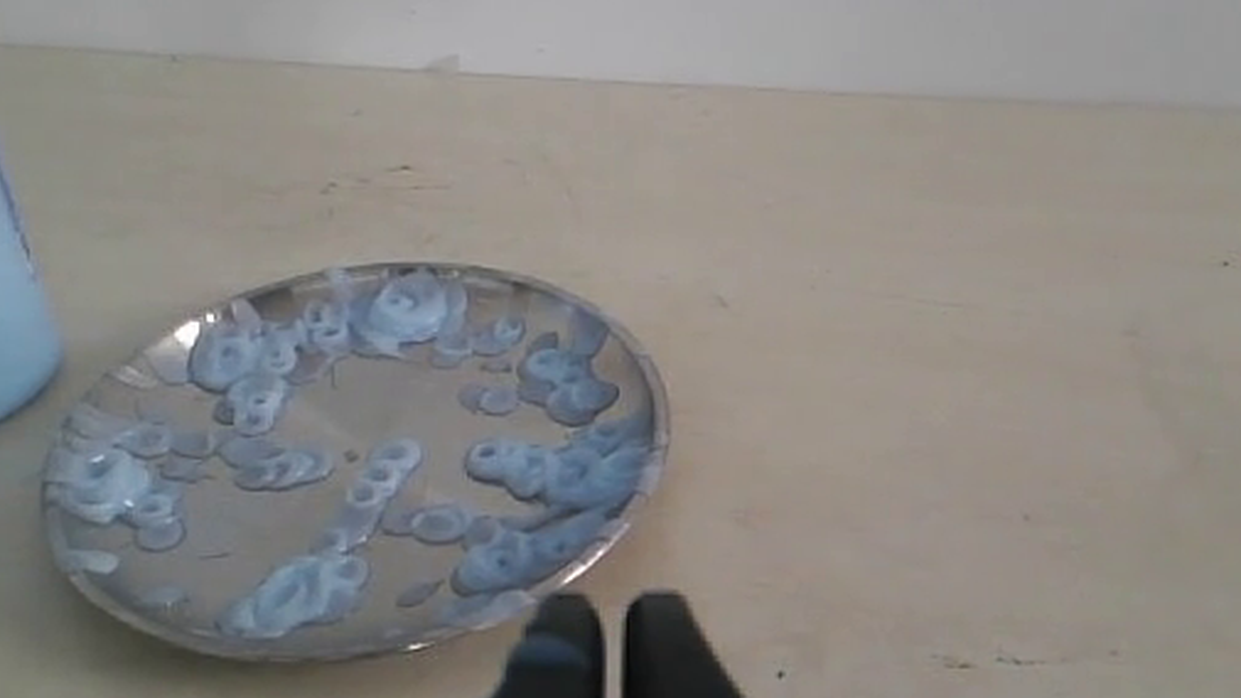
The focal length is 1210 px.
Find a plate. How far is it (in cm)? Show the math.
Position in the image: (364, 460)
Edges: (44, 499), (666, 424)
Span in the image = √((666 − 44)² + (499 − 424)²) = 627 px
Real span ≈ 19.0 cm
Depth = focal length × real span / span in the image = 1210 × 19.0 / 627 = 36.7 cm
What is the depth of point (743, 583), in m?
0.354
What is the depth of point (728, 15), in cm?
64.8
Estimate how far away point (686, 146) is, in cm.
60.8
